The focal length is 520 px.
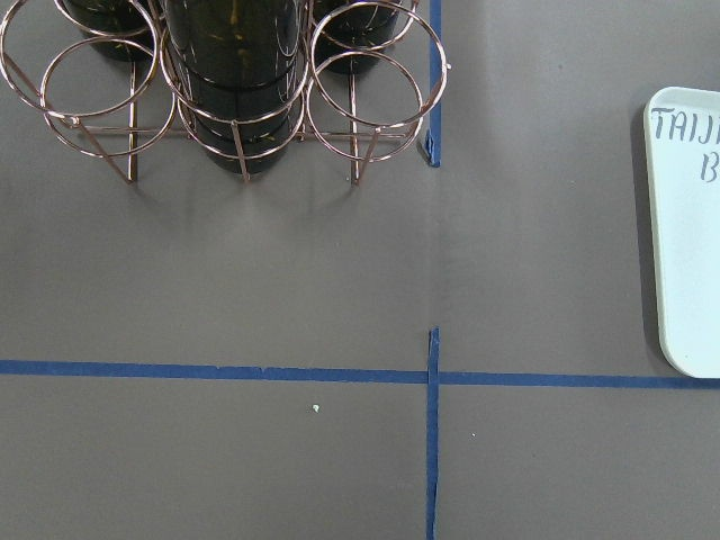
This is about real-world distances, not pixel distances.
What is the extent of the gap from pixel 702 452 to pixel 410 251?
307 mm

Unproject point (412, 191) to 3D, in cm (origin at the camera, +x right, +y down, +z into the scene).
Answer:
(4.4, -6.9, 44.1)

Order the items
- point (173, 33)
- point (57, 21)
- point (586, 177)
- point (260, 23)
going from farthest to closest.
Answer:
1. point (586, 177)
2. point (57, 21)
3. point (173, 33)
4. point (260, 23)

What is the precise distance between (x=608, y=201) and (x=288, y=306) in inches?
11.78

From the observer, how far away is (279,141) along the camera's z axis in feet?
1.233

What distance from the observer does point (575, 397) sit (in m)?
0.437

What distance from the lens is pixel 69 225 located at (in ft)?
1.284

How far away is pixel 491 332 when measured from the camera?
43.4cm

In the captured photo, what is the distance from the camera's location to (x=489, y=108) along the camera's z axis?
46.5 centimetres

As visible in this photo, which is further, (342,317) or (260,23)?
(342,317)

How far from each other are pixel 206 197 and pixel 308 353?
14.7 centimetres

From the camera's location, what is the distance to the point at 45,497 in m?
0.362

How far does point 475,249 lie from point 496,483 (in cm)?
18.9

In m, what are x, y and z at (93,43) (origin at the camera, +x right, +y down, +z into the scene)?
(-0.204, -0.176, 0.399)

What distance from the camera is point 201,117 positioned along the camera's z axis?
333 millimetres

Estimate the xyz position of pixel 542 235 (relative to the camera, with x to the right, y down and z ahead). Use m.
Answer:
(0.158, -0.033, 0.455)

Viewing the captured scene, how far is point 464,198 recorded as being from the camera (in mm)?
448

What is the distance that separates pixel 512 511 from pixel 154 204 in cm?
37.0

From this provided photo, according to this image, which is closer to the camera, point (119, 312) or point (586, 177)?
point (119, 312)

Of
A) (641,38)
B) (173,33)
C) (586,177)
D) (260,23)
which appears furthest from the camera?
(641,38)

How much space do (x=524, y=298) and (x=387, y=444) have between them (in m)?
0.167

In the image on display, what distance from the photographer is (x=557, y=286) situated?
17.70 inches
